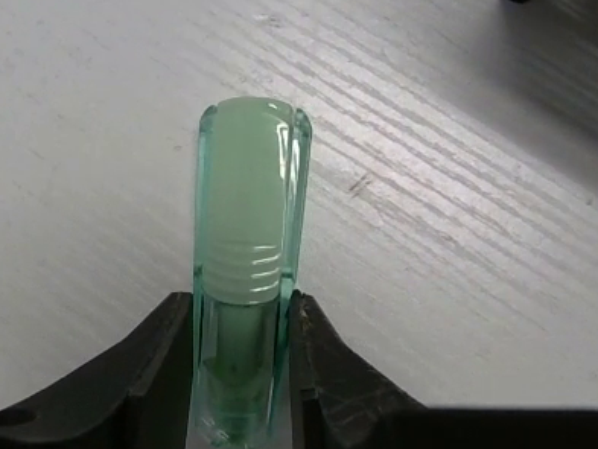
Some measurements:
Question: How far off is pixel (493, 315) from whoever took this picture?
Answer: 0.153 meters

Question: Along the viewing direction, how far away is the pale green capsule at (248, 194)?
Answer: 0.144 meters

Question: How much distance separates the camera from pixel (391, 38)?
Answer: 0.156 meters

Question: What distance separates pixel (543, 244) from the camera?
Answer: 0.154 meters

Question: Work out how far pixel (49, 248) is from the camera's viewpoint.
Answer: 0.153 meters

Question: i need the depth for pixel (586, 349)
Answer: 0.153 meters

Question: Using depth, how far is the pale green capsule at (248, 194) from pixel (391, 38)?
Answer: 0.055 meters

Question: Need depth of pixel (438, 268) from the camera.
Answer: 0.153 meters

